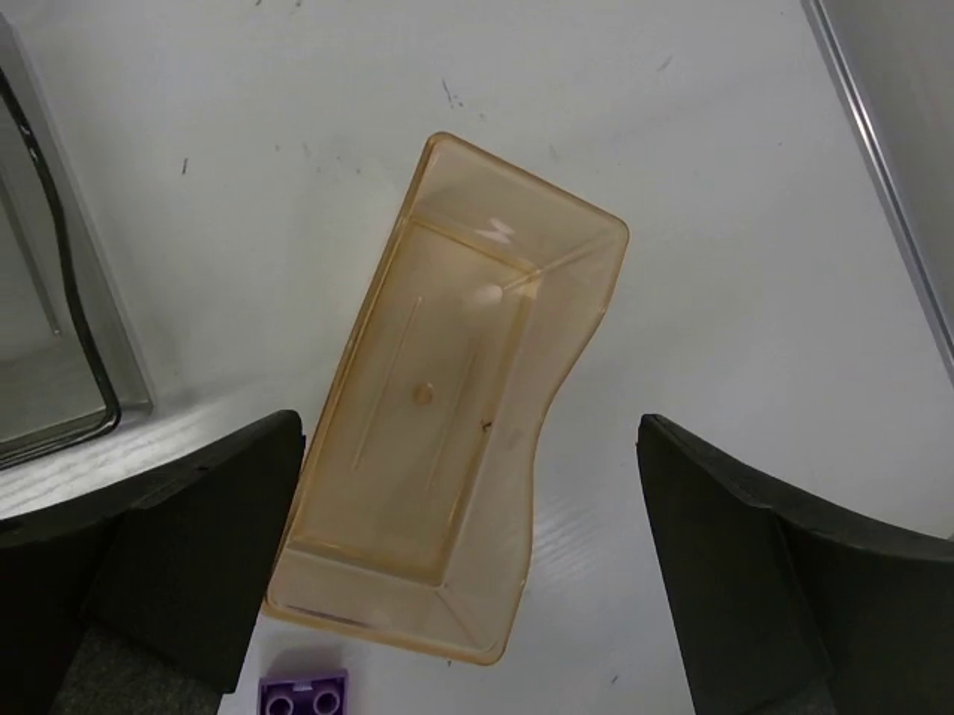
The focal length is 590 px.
On which side of the gripper does the tan container at (x=409, y=542) appear in the picture, right or left?
left

Is the purple lego at (x=322, y=693) farther than 3.4 inches from the gripper's fingertips by straight-line distance? Reply YES or NO.
YES.

For reaching the tan container at (x=409, y=542), does the purple lego at (x=322, y=693) go up or down in the picture?
up

